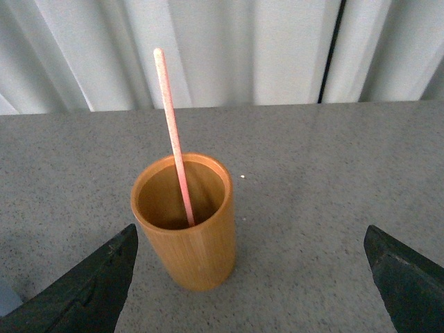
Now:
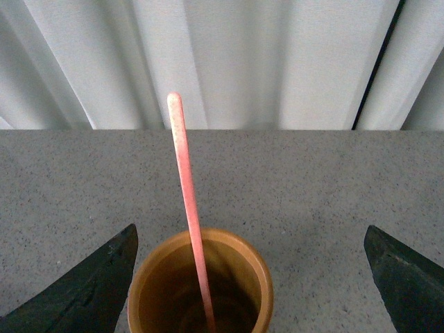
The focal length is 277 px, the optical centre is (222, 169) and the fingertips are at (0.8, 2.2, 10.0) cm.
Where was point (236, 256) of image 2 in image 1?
[209, 174]
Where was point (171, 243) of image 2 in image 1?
[159, 164]
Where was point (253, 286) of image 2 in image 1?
[222, 198]
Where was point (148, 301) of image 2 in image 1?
[142, 213]
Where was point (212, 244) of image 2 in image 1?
[191, 166]
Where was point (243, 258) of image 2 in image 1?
[215, 174]
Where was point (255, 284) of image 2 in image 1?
[224, 195]
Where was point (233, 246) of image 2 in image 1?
[206, 165]
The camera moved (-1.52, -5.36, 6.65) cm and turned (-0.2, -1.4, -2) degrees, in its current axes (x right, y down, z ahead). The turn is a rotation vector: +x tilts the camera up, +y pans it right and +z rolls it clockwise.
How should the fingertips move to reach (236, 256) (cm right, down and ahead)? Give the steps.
Match in image 1: (209, 174)
Lens distortion: small
With the camera's turn undone = (209, 174) rotated by (0.2, 1.4, 2) degrees = (216, 173)
Disparity in y = 173 - 256 = -83 px
Pixels from centre = 173 - 169 = 4 px
Depth = (focal length · move down - pixels from centre · move ahead) / disparity = (277 · (-5.36) - 4 · 6.65) / (-83) = (-1484.72 - 26.6) / (-83) = -1511.32 / (-83) = 18.2 cm
Right of the camera = (x - centre x) · depth / focal length = (236 - 222) · 18.2 / 277 = 0.9 cm
Down from the camera = (y - centre y) · depth / focal length = (256 - 169) · 18.2 / 277 = 5.7 cm
From the fingertips = (right, down, depth) - fingertips = (0.9, 5.7, 18.2) - (0.8, 2.2, 10.0) = (0.1, 3.5, 8.2) cm
Between the fingers? no
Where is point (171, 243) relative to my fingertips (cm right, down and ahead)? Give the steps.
Match in image 1: (159, 164)
Lens distortion: small
With the camera's turn undone = (159, 164) rotated by (0.2, 1.4, 2) degrees = (166, 161)
Disparity in y = 161 - 243 = -82 px
Pixels from centre = 161 - 169 = -8 px
Depth = (focal length · move down - pixels from centre · move ahead) / disparity = (277 · (-5.36) - (-8) · 6.65) / (-82) = (-1484.72 - (-53.2)) / (-82) = -1431.52 / (-82) = 17.5 cm
Right of the camera = (x - centre x) · depth / focal length = (171 - 222) · 17.5 / 277 = -3.2 cm
Down from the camera = (y - centre y) · depth / focal length = (243 - 169) · 17.5 / 277 = 4.7 cm
From the fingertips = (right, down, depth) - fingertips = (-3.2, 4.7, 17.5) - (0.8, 2.2, 10.0) = (-4.0, 2.5, 7.5) cm
Between the fingers? no
